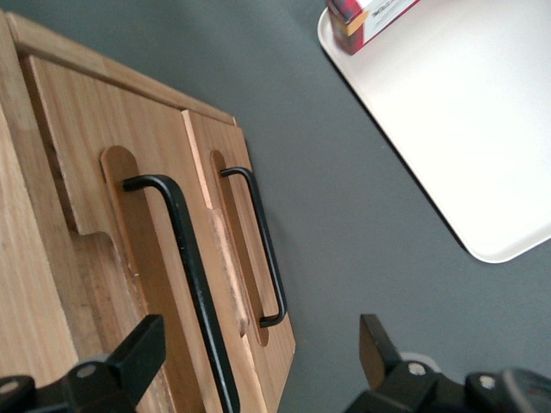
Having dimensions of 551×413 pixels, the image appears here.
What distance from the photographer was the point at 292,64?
17.13 inches

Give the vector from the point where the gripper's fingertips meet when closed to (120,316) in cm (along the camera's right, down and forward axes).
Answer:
(-7.7, 0.7, 2.5)

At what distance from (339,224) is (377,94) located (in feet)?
0.570

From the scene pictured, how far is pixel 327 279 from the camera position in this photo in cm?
46.3

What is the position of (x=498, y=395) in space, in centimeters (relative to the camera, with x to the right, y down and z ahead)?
(5.5, 4.8, 8.3)

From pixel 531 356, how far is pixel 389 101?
0.370 m

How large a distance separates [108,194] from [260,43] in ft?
1.104

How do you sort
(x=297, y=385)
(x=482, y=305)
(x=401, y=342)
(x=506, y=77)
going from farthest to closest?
(x=297, y=385) > (x=401, y=342) > (x=482, y=305) > (x=506, y=77)

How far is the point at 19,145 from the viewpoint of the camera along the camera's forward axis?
0.140 metres

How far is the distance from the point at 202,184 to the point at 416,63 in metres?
0.299

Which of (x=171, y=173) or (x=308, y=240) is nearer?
(x=171, y=173)

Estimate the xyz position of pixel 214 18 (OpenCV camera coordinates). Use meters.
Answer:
(-0.089, -0.257, 0.449)

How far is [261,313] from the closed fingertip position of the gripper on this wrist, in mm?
207

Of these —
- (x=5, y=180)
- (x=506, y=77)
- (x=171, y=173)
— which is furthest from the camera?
(x=506, y=77)

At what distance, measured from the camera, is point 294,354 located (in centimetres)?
48.9

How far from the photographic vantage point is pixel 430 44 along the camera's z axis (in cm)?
39.5

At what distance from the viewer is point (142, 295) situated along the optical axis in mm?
190

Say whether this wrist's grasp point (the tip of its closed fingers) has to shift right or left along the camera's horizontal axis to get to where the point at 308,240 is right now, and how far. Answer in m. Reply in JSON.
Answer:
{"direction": "right", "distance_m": 0.050}

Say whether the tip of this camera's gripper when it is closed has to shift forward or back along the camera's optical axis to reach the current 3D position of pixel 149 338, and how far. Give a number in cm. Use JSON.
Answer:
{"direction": "back", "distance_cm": 2.7}

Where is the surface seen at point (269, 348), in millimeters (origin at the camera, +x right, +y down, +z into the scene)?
(-12, 156, 362)

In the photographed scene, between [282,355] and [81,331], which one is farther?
[282,355]

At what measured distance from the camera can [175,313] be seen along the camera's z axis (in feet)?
0.698

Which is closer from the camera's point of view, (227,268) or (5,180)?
(5,180)

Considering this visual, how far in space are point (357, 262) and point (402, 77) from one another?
0.244m

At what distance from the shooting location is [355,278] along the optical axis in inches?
17.91

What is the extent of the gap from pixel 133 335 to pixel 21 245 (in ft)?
0.228

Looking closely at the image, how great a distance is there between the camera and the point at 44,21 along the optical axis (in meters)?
0.502
